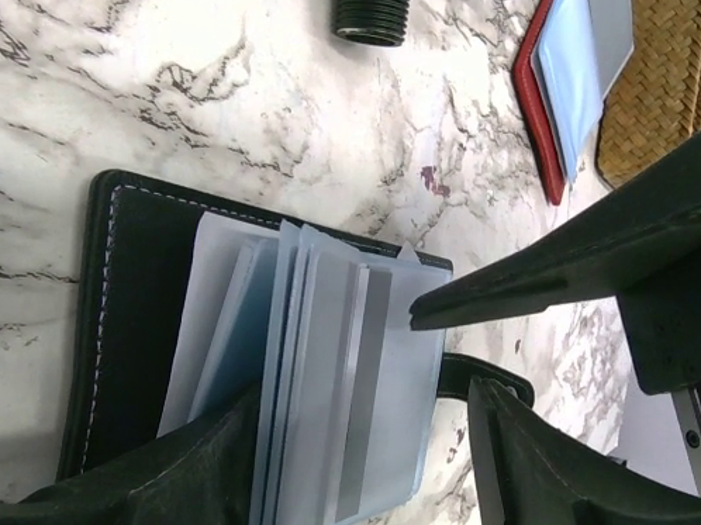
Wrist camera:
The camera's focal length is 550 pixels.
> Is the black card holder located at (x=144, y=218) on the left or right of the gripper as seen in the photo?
left
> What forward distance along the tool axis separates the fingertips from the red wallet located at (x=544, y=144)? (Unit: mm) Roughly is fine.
186
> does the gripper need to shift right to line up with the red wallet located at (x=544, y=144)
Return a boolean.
true
